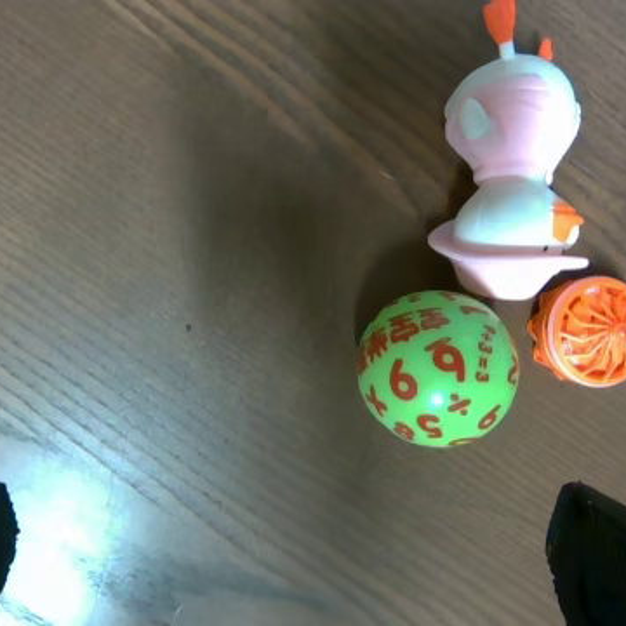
Prompt: If the arm picks up objects in order from the left of the image to the right, which does it grab first, the green ball or the orange disc?
Response: the green ball

Prompt: If someone at the camera is told to take the rightmost of the two, which do they pick, the green ball or the orange disc?
Response: the orange disc

Prompt: Would tapping the pink-and-white duck-like toy from the right move it closer to the middle of the image?
Response: yes

